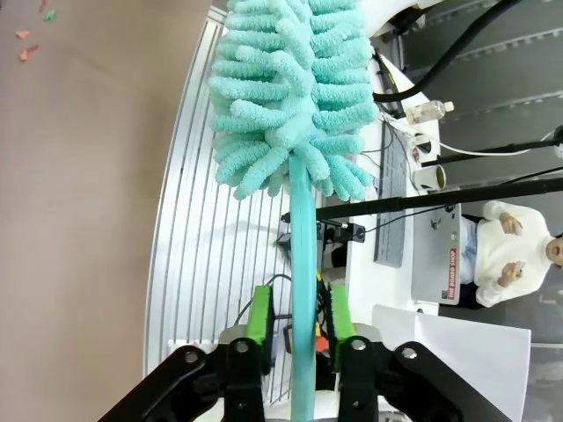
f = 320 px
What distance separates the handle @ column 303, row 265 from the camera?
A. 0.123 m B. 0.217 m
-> A
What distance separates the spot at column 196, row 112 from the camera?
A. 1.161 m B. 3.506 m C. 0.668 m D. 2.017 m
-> C
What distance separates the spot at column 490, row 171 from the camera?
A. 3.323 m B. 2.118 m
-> B
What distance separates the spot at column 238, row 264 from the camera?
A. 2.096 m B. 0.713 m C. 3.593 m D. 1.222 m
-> B
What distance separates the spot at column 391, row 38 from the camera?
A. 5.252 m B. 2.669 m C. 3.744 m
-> B
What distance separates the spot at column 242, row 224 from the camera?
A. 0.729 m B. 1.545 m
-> A
